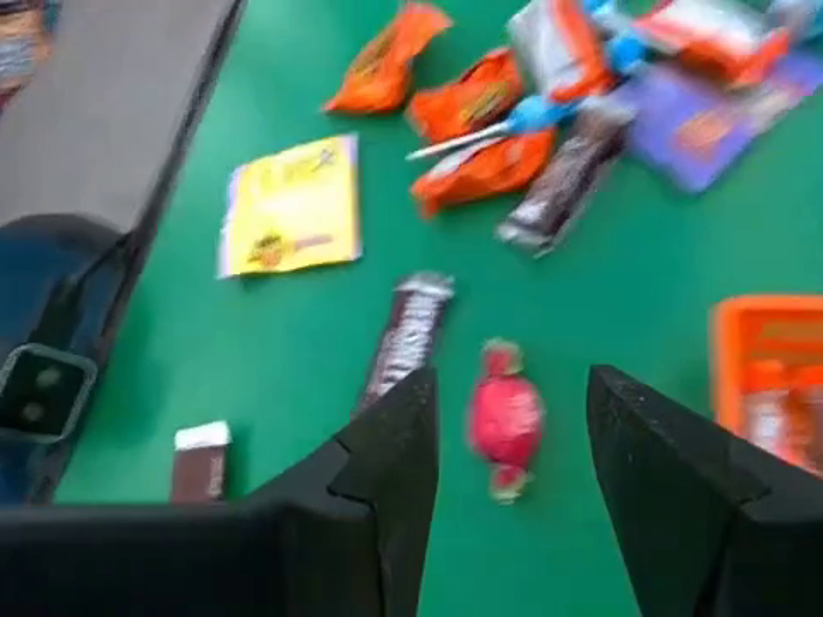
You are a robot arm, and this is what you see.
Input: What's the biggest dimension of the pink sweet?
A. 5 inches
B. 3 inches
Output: B
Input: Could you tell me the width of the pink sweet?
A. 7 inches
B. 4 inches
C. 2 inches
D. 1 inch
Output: D
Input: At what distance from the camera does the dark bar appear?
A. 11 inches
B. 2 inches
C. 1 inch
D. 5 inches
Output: A
